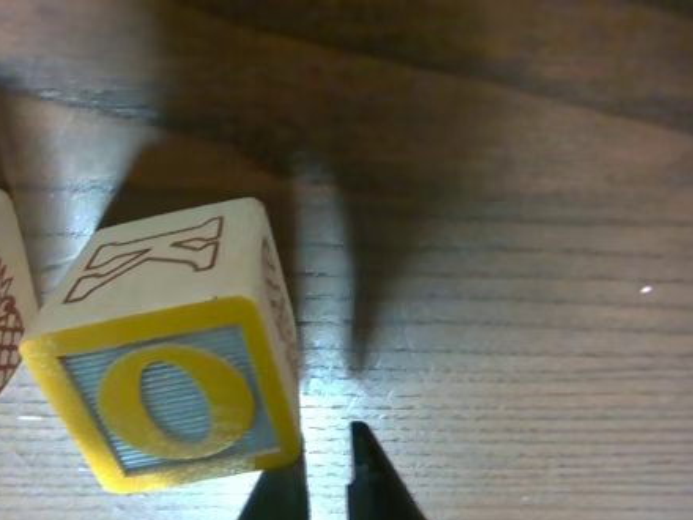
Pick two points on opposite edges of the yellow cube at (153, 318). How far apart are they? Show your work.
Real size ~ 4.0 cm
Edges: (133, 223), (187, 480)
Size in the image = sqrt((187 - 133)**2 + (480 - 223)**2) = 263 px
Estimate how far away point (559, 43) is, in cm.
7.5
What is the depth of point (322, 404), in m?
0.108
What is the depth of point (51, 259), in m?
0.088
